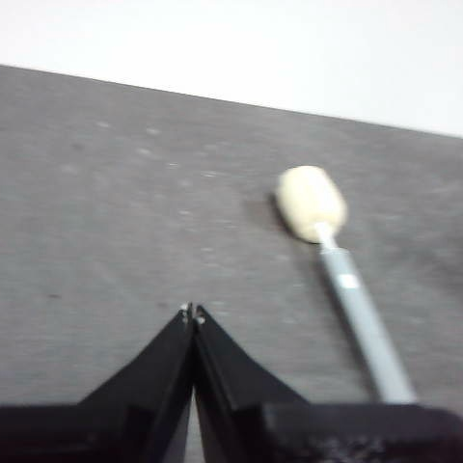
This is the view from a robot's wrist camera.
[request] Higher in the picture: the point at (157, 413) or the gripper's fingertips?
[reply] The gripper's fingertips
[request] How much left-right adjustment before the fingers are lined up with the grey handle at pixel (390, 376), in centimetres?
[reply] 12 cm right
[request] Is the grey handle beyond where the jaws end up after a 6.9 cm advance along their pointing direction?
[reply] Yes
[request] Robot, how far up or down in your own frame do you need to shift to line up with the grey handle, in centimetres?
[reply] 11 cm down
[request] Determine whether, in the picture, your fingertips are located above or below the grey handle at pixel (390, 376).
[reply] Above
